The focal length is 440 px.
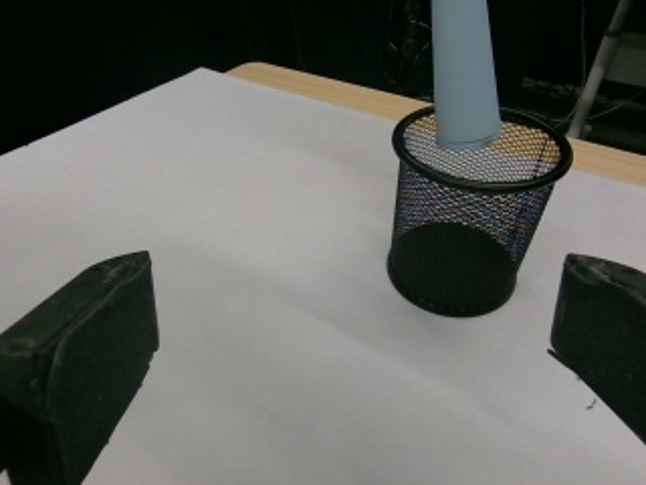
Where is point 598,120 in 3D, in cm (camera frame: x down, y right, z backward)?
(-48.0, 108.2, -173.4)

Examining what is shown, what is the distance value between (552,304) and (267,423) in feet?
0.601

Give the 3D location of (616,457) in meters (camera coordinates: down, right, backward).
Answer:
(0.099, 0.135, -0.203)

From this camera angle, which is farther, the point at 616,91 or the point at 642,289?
the point at 616,91

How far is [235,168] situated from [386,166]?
0.136m

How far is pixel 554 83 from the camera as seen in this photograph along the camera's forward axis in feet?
5.984

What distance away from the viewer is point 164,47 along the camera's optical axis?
39.79 inches

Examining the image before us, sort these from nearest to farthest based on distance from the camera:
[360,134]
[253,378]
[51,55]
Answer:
[253,378], [360,134], [51,55]

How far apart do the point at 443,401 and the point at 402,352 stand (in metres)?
0.034

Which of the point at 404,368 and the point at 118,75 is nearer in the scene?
the point at 404,368

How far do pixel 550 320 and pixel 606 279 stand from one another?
20.9 cm

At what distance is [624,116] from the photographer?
1.752 metres

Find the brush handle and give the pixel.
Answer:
(467, 69)

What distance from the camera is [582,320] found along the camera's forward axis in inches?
3.19

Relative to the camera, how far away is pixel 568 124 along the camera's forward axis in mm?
1665

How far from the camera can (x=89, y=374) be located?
6.4 centimetres

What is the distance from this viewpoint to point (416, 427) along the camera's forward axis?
0.216 metres

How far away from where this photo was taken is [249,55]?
1342mm

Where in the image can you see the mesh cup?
[475, 215]
